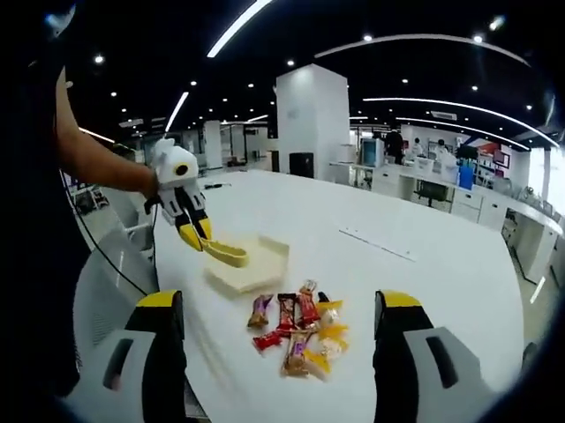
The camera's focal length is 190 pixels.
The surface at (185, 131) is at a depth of 556.1 cm.
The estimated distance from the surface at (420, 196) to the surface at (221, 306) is 350.5 cm.
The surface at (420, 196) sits 261.4 cm from the camera.
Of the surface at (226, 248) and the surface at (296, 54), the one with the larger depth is the surface at (296, 54).
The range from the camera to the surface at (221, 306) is 33.2 cm.
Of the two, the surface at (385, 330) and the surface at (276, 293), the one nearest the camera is the surface at (385, 330).
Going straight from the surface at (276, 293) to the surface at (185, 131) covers 685.8 cm.
